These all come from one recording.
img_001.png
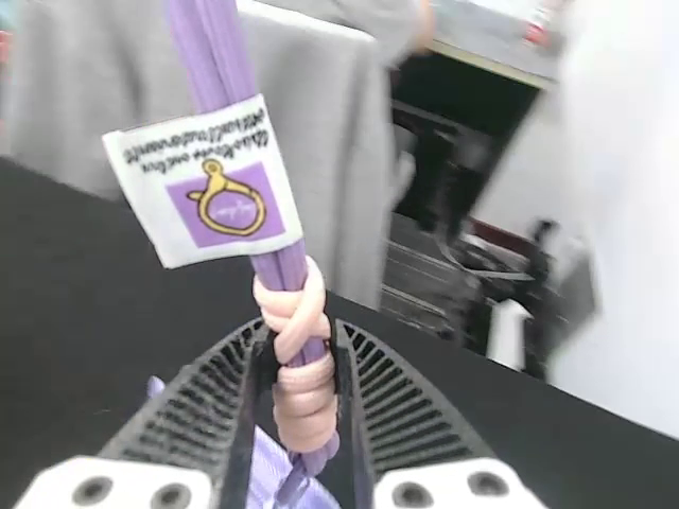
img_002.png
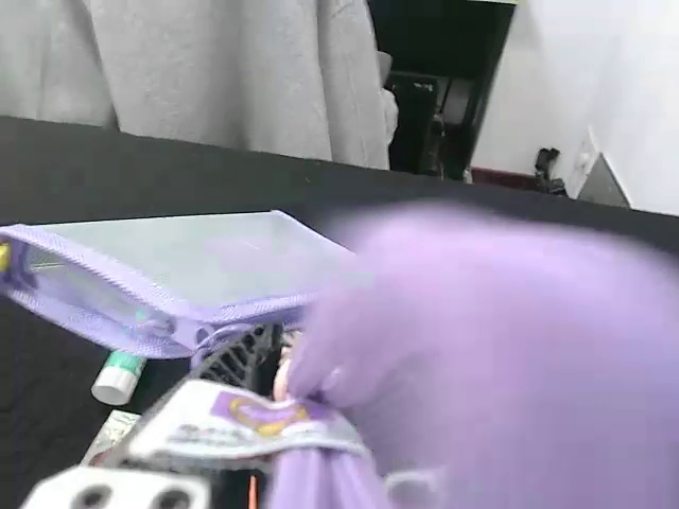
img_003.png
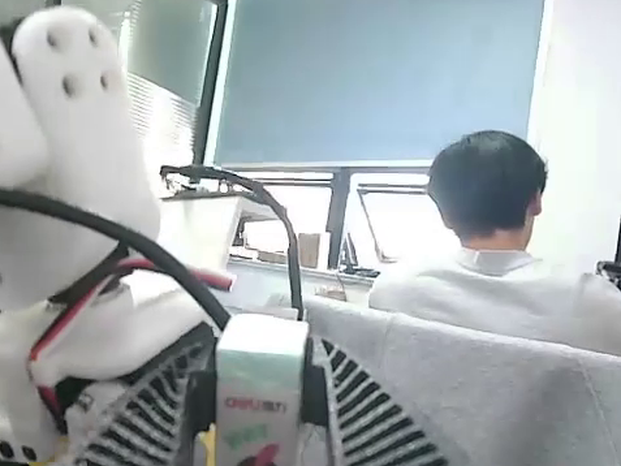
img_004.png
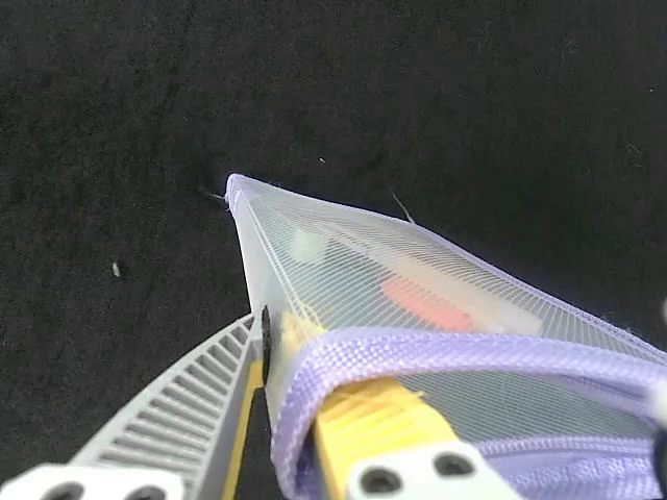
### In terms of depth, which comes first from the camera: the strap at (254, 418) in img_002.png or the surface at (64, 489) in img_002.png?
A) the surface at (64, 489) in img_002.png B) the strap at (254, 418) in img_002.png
A)

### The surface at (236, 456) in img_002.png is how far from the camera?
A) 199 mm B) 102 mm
B)

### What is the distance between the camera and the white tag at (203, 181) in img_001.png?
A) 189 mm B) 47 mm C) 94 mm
C)

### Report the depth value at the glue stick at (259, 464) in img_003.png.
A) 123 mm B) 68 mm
A)

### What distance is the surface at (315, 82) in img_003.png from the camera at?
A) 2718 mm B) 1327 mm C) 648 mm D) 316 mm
A)

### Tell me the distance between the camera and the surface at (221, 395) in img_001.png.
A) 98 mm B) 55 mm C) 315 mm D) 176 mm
A)

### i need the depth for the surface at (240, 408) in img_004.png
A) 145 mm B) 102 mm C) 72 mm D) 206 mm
B)

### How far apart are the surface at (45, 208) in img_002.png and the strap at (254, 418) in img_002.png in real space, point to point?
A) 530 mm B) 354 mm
B)

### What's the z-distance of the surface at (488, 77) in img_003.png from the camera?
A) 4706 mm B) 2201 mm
B)

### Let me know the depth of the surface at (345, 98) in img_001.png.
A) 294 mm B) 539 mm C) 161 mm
B)

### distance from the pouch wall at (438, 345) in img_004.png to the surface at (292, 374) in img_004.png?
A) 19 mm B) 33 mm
B)

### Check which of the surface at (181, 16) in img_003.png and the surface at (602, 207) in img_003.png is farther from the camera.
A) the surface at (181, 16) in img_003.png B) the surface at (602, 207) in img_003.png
A)

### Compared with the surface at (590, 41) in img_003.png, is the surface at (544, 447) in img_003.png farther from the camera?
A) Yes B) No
B)

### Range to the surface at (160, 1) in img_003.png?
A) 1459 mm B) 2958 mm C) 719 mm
B)

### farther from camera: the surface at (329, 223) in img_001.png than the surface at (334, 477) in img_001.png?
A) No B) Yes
B)

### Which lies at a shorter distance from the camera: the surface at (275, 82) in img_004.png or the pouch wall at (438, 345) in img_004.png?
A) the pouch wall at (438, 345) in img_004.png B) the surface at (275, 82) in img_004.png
A)

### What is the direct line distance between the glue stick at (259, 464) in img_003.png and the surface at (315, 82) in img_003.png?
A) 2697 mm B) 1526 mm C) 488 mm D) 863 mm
A)

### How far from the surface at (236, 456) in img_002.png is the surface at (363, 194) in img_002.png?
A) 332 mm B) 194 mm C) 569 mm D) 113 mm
A)

